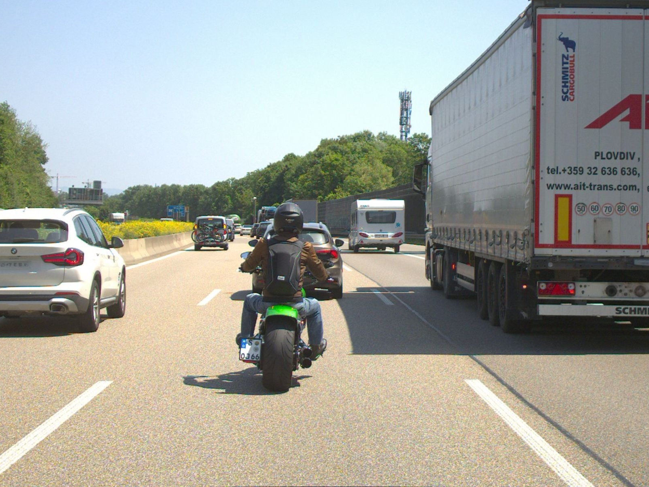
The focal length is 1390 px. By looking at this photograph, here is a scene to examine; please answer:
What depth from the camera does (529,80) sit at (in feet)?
56.7

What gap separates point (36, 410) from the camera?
36.1 feet

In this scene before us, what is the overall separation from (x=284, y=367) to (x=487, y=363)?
4084 millimetres

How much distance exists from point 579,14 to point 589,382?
449cm

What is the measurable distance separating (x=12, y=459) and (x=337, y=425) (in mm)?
2517

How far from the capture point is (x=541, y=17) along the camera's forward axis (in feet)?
52.3

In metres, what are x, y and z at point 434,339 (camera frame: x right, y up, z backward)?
(1.40, -1.22, -17.73)

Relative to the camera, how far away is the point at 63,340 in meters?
17.4

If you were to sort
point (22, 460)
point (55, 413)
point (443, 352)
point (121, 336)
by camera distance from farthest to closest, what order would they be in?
point (121, 336) → point (443, 352) → point (55, 413) → point (22, 460)

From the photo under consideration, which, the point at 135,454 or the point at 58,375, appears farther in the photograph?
the point at 58,375

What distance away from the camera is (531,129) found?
15.5m

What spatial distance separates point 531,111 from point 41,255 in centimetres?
615

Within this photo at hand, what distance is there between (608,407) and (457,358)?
4165 millimetres

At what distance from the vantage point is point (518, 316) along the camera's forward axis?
1858 cm

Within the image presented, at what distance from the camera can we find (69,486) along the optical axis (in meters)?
7.91

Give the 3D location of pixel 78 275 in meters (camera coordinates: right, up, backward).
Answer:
(-3.07, -0.40, -17.32)

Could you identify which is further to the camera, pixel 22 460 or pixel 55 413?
pixel 55 413

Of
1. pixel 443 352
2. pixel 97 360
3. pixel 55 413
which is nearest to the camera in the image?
pixel 55 413

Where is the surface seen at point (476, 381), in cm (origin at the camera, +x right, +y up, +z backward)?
(143, -129, -1311)

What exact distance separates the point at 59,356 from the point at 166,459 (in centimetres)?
684

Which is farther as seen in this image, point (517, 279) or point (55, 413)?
point (517, 279)

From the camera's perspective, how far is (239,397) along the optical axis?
38.7 ft

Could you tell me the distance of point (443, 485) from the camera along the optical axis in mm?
7934
